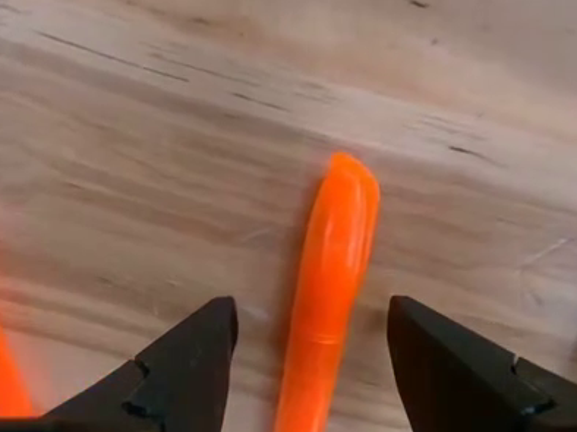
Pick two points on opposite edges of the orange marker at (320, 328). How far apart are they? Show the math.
Actual span ≈ 1.2 cm
Edge pixels: (291, 322), (344, 333)
Span in pixels = √((344 - 291)² + (333 - 322)²) = 54 px
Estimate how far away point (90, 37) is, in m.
0.088
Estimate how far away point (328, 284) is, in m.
0.098
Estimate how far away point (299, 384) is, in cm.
10.3
